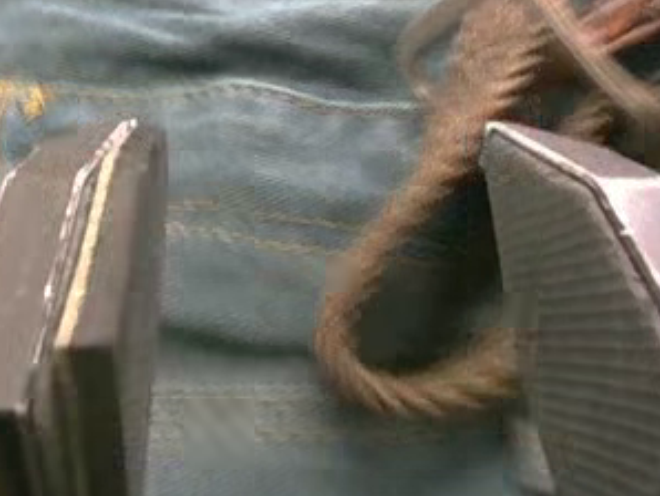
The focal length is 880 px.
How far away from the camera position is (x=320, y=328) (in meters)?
0.174

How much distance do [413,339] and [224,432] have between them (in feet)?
0.133

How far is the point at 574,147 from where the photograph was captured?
9.8 centimetres

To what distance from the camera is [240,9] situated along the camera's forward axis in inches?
9.31

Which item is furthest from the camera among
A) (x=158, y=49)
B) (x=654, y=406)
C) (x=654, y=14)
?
(x=158, y=49)

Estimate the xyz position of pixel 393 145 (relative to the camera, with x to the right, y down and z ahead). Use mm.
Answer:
(14, -24, 204)

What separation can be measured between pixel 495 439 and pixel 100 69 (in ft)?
0.435

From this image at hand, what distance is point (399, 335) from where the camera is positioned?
0.578ft

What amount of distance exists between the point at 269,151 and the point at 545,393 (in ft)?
0.390

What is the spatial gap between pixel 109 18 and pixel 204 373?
11.3cm

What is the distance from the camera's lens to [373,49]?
226 mm

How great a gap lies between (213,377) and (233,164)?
0.052m

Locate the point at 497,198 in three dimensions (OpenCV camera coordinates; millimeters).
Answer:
(22, -7, 119)

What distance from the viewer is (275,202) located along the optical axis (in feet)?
0.636

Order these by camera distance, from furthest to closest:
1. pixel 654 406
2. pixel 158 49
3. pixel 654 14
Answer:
1. pixel 158 49
2. pixel 654 14
3. pixel 654 406

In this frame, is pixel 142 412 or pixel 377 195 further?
pixel 377 195

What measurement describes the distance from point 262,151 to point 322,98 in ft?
0.078

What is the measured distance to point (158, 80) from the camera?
21.9 cm

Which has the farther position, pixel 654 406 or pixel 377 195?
pixel 377 195

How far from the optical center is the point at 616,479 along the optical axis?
77 millimetres

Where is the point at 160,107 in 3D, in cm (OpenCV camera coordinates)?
(-4.2, -3.5, 21.2)

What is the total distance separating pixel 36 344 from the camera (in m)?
0.062

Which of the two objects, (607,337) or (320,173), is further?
(320,173)
